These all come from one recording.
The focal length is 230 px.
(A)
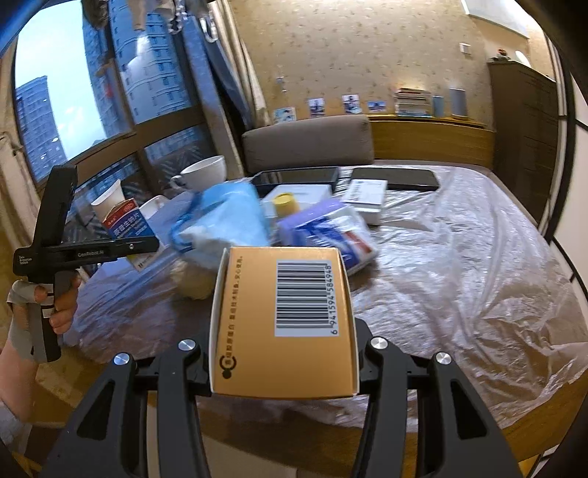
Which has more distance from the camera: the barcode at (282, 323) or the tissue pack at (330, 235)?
the tissue pack
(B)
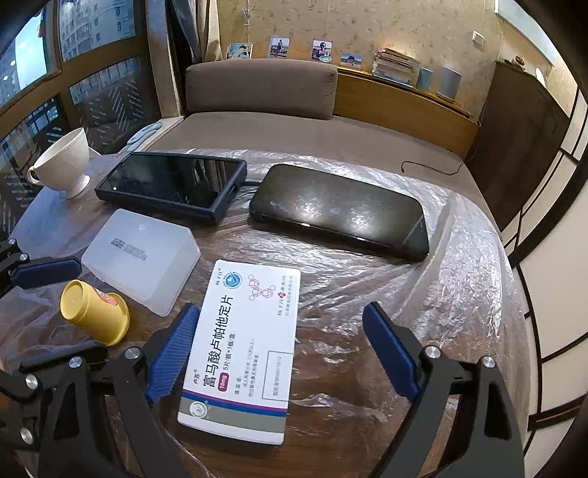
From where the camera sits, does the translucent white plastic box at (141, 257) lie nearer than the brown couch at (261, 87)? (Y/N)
Y
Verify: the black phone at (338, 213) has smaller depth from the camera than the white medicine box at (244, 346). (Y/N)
N
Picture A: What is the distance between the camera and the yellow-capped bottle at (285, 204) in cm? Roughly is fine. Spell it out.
twenty-four centimetres
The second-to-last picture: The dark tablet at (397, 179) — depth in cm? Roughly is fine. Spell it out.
twenty-nine centimetres
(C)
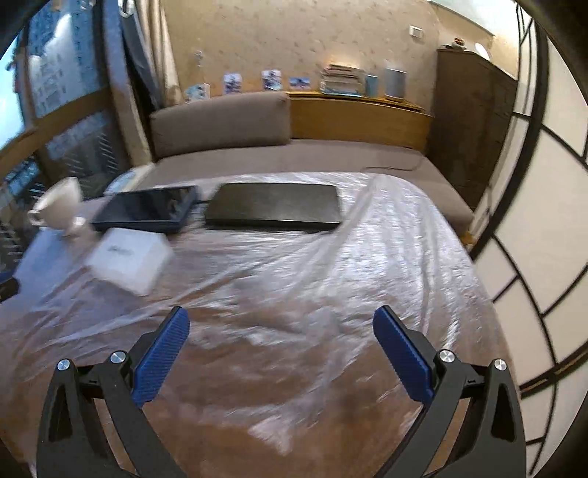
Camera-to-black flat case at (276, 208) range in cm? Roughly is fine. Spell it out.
twenty-two centimetres
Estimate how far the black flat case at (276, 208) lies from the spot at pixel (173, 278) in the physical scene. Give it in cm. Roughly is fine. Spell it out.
twelve centimetres
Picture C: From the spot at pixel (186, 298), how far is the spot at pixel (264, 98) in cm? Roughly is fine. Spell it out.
one hundred twenty-six centimetres
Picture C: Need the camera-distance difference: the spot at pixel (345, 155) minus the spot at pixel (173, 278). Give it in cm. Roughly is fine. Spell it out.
ninety-seven centimetres
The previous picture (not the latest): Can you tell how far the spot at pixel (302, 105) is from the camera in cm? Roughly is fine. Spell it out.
one hundred five centimetres
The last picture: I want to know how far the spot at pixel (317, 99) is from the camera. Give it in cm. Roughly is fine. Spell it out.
one hundred fourteen centimetres
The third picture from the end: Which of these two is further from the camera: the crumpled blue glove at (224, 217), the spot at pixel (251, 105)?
the spot at pixel (251, 105)
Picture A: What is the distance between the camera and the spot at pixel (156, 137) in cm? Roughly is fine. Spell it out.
one hundred eleven centimetres
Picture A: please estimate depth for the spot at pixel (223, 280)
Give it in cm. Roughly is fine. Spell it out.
nine centimetres
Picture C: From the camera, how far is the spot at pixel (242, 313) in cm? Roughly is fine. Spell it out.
fifteen centimetres
